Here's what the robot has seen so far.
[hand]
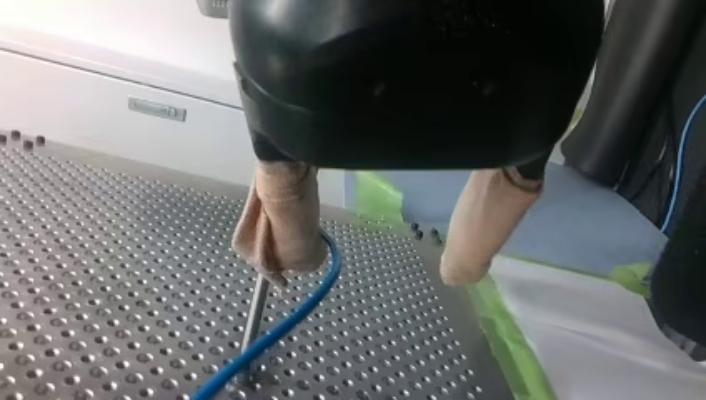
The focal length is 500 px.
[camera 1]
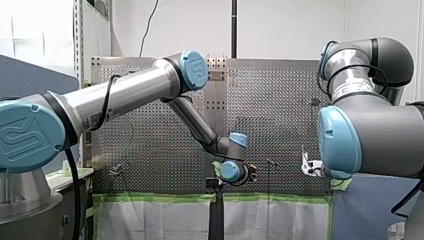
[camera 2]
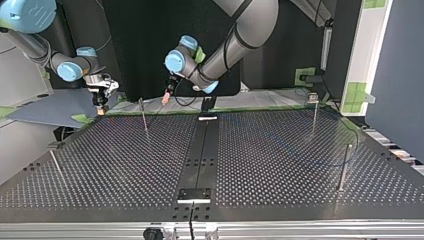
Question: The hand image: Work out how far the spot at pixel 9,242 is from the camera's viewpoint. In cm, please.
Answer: It's about 39.6cm away.

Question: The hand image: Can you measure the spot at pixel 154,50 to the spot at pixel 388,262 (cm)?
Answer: Around 90.7cm.

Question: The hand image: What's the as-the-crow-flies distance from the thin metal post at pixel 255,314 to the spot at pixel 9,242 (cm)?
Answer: That's roughly 23.4cm.

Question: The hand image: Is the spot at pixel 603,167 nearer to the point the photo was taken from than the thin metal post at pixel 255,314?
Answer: No

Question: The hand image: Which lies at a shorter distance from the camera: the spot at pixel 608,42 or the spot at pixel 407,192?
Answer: The spot at pixel 407,192 is the nearer one.

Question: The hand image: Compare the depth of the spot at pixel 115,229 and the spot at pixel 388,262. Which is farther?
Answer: Probably the spot at pixel 388,262.

